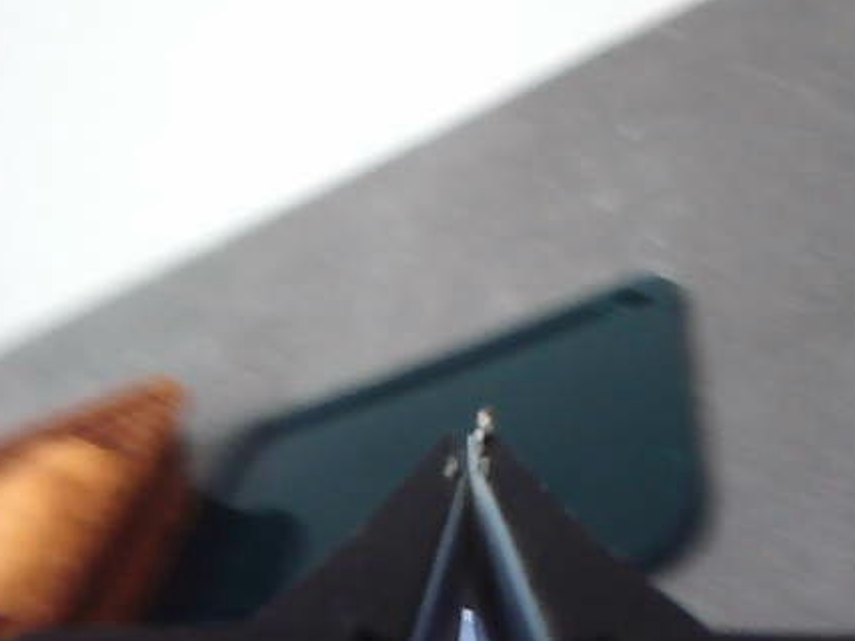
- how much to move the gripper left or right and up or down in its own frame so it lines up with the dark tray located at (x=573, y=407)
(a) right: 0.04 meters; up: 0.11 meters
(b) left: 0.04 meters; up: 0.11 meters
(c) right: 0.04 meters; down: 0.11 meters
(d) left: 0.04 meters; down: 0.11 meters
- c
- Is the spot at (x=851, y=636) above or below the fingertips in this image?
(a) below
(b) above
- a
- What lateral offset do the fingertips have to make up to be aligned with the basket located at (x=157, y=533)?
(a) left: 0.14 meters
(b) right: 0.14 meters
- a
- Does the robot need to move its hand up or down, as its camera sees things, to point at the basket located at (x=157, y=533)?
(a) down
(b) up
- a
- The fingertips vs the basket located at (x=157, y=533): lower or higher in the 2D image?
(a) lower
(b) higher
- b
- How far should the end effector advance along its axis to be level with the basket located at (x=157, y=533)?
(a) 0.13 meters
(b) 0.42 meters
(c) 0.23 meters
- c
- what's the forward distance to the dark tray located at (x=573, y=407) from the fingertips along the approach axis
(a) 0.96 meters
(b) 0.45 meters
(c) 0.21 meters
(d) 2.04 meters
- c
